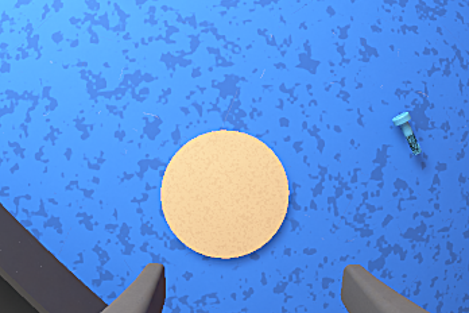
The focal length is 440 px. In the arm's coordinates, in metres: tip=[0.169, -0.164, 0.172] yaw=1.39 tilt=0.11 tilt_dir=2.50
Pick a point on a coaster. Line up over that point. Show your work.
Coaster: at (224, 194)
Spot straight below the gripper: (222, 215)
Offset right in the picture ≈ 0.001 m
Offset up in the picture ≈ 0.015 m
Picture right, in the arm's axes = (cos(yaw), sin(yaw)) = (cos(1.39), sin(1.39)) = (0.180, 0.984)
Picture up, in the arm's axes = (-sin(yaw), cos(yaw)) = (-0.984, 0.180)
Move = offset right · picture right + offset up · picture up = 0.001 · (0.180, 0.984) + 0.015 · (-0.984, 0.180) = (-0.015, 0.004) m
Target = tip + move = (0.169, -0.164) + (-0.015, 0.004) = (0.154, -0.160) m
Distance to move = √((-0.015)² + 0.004²) = 0.016 m
Lined up already (within 0.02 m)? 0.016 < 0.02, so yes
